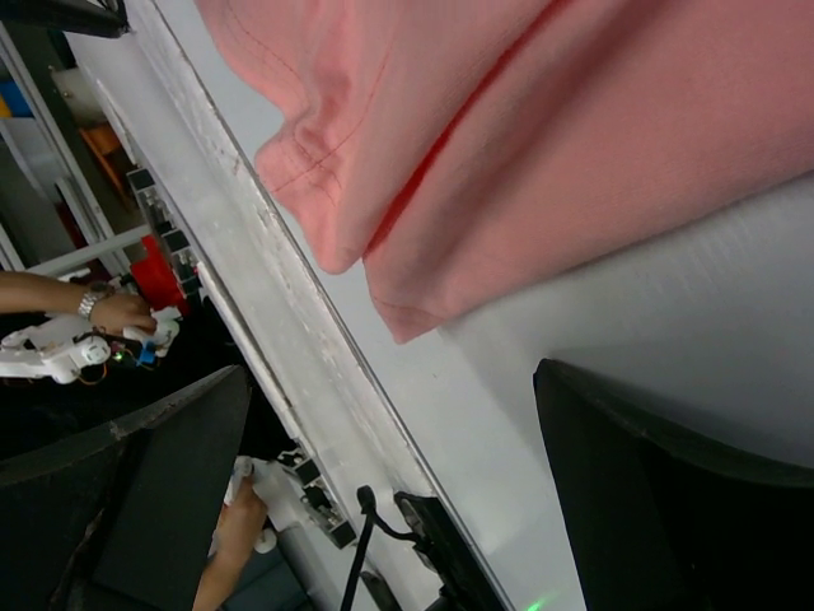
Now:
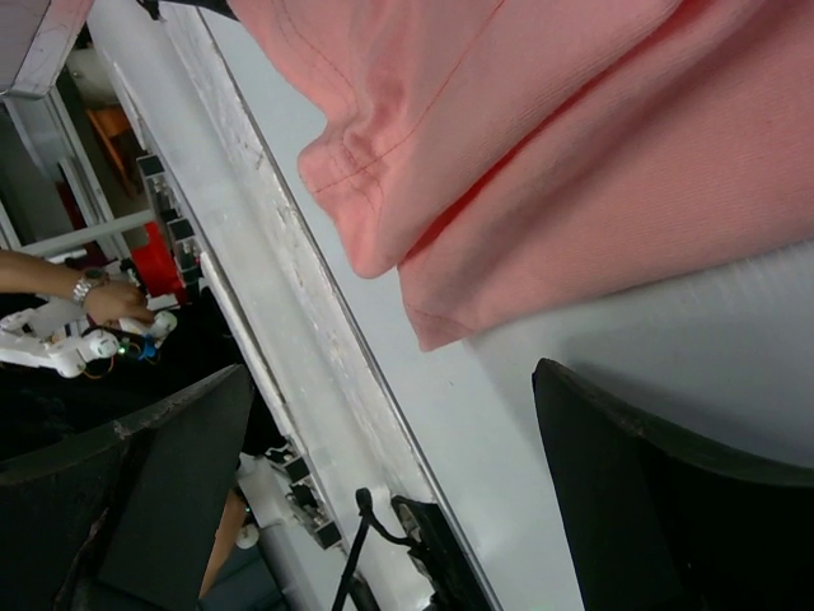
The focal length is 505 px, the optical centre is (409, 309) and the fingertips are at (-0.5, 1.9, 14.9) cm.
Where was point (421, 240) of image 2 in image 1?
[378, 231]
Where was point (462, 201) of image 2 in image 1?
[409, 188]
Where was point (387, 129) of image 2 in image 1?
[337, 120]
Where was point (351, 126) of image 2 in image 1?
[302, 121]
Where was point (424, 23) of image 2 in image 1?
[358, 9]
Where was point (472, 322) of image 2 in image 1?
[441, 311]
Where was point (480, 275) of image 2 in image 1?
[439, 262]
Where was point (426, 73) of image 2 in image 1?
[365, 60]
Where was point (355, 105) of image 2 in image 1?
[306, 99]
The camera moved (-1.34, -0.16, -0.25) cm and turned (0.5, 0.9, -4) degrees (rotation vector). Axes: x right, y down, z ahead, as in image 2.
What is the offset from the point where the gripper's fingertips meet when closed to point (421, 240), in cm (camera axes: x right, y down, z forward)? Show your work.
Match in image 1: (378, 231)
Lens distortion: small
With the camera's turn undone = (378, 231) rotated by (-0.5, -0.9, 4) degrees = (375, 233)
Disparity in x = 375 - 421 = -46 px
Pixels from centre = 375 - 409 = -34 px
Depth = (focal length * move right - pixels from centre * move ahead) / disparity = (505 * (-1.34) - (-34) * (-0.25)) / (-46) = (-676.7 - 8.5) / (-46) = -685.2 / (-46) = 14.9 cm
Right of the camera = (x - centre x) * depth / focal length = (421 - 409) * 14.9 / 505 = 0.4 cm
Down from the camera = (y - centre y) * depth / focal length = (240 - 309) * 14.9 / 505 = -2.0 cm
From the fingertips = (right, down, depth) - fingertips = (0.4, -2.0, 14.9) - (-0.5, 1.9, 14.9) = (0.9, -3.9, 0.0) cm
If I closed now, would that point be between the fingertips? no
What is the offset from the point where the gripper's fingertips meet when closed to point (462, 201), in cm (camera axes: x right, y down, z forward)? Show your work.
Match in image 1: (409, 188)
Lens distortion: small
With the camera's turn undone = (409, 188) rotated by (-0.5, -0.9, 4) degrees = (409, 193)
Disparity in x = 409 - 462 = -53 px
Pixels from centre = 409 - 409 = 0 px
Depth = (focal length * move right - pixels from centre * move ahead) / disparity = (505 * (-1.34) - 0 * (-0.25)) / (-53) = (-676.7 - 0) / (-53) = -676.7 / (-53) = 12.8 cm
Right of the camera = (x - centre x) * depth / focal length = (462 - 409) * 12.8 / 505 = 1.3 cm
Down from the camera = (y - centre y) * depth / focal length = (201 - 309) * 12.8 / 505 = -2.7 cm
From the fingertips = (right, down, depth) - fingertips = (1.3, -2.7, 12.8) - (-0.5, 1.9, 14.9) = (1.8, -4.6, -2.1) cm
If I closed now, would that point be between the fingertips? no
